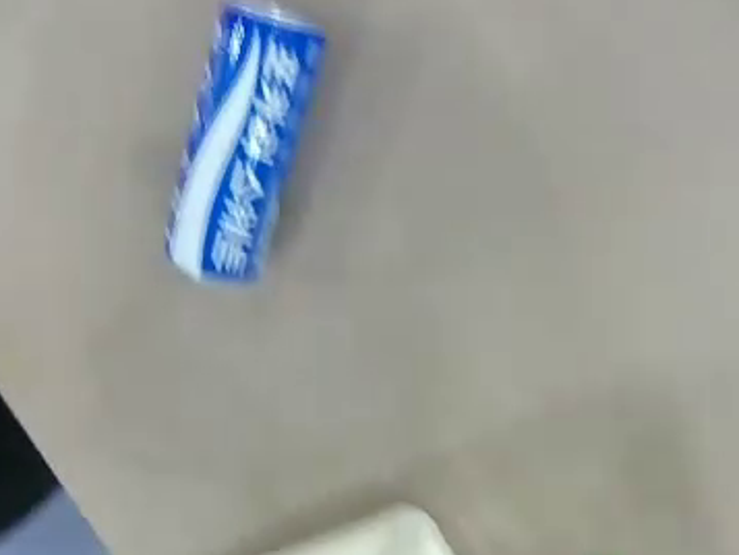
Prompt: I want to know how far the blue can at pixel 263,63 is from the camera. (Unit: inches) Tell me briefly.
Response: The blue can at pixel 263,63 lies at roughly 12.5 inches from the camera.

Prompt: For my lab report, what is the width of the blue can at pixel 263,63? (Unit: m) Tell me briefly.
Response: The blue can at pixel 263,63 measures 0.050 metres across.

